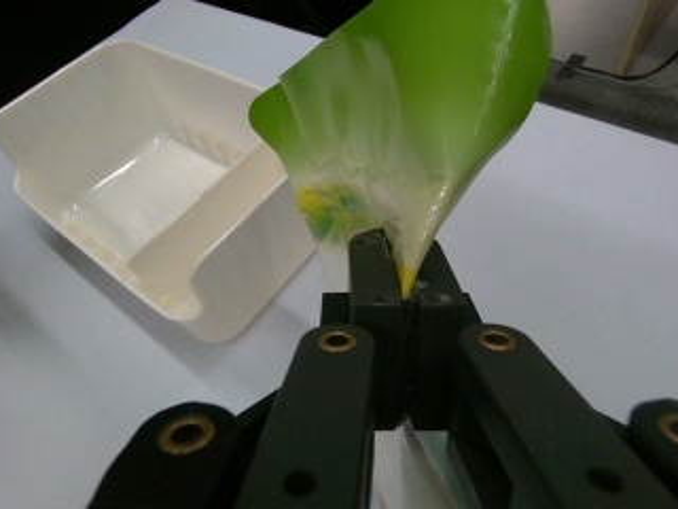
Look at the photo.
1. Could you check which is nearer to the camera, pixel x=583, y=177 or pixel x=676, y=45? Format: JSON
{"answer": "pixel x=583, y=177"}
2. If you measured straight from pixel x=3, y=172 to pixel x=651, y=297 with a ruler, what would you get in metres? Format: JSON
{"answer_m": 0.552}
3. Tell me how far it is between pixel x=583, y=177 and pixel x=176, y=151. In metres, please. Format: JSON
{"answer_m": 0.339}
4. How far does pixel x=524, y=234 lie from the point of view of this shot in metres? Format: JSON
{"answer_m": 0.306}
